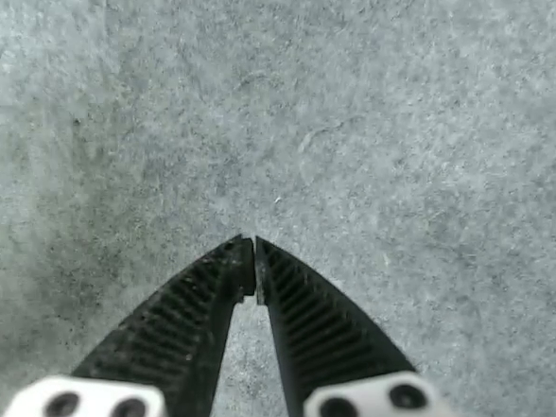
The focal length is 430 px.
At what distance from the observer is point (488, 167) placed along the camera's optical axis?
0.780 ft

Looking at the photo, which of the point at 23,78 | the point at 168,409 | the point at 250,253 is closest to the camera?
the point at 168,409

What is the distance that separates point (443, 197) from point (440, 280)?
0.046 m

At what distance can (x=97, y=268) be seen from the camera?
0.229m

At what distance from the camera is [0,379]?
9.16 inches

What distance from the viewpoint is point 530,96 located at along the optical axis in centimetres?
23.5

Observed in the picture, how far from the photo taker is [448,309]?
246 millimetres

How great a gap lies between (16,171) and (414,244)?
0.218m

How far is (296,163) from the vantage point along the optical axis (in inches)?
9.09

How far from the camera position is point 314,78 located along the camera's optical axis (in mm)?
227

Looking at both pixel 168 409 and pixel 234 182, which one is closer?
pixel 168 409

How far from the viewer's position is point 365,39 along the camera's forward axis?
226 millimetres

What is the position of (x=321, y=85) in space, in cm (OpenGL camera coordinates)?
(2.3, 6.5, -22.7)

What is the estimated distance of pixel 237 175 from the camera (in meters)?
0.230

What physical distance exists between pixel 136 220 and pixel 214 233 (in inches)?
1.66

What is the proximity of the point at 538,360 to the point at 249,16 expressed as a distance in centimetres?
25.0

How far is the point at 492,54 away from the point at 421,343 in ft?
0.532

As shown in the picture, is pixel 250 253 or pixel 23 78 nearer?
pixel 250 253

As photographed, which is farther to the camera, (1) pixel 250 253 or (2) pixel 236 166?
(2) pixel 236 166

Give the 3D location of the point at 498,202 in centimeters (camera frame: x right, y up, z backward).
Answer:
(12.1, 0.3, -24.0)

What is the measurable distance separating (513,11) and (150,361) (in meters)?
0.248

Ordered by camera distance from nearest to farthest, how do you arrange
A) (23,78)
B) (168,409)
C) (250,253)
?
(168,409) → (250,253) → (23,78)

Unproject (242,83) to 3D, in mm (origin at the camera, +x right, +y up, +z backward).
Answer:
(-19, 66, -225)
